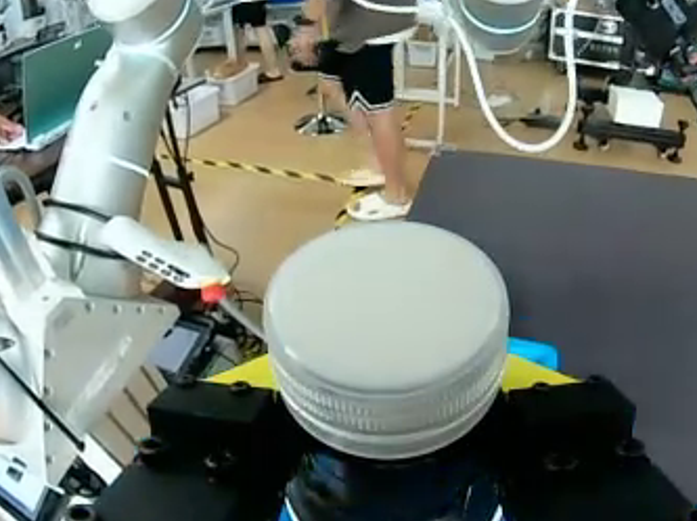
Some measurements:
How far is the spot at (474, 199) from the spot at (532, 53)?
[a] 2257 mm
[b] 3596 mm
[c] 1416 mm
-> b
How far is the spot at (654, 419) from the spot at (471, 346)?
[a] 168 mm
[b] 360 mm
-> b
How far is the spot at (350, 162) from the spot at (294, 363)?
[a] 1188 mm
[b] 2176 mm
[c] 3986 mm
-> b
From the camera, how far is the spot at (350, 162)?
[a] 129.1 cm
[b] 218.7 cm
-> b
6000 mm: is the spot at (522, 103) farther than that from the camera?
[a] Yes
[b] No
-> b
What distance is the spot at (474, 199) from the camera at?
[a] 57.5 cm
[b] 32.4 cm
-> a
